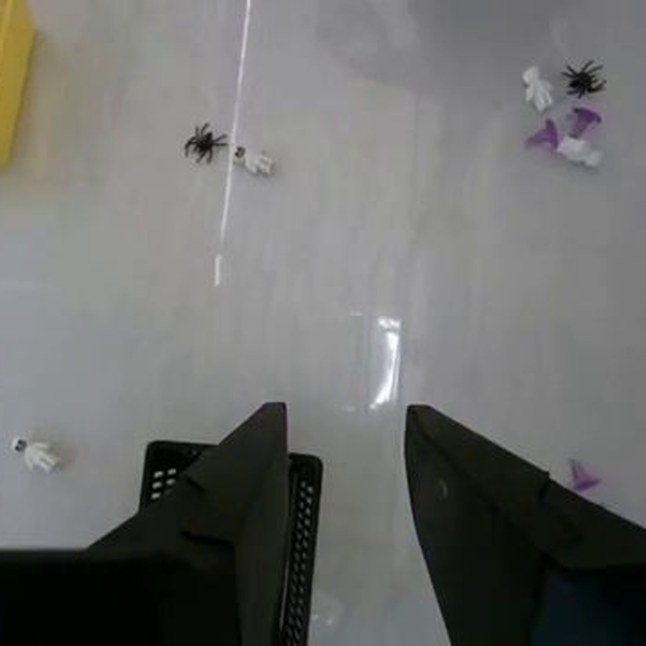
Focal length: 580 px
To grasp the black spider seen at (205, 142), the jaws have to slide left.
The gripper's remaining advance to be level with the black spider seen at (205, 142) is 381 mm.
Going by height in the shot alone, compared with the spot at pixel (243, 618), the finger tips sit higher.
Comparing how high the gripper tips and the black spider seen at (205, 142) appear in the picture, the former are lower.
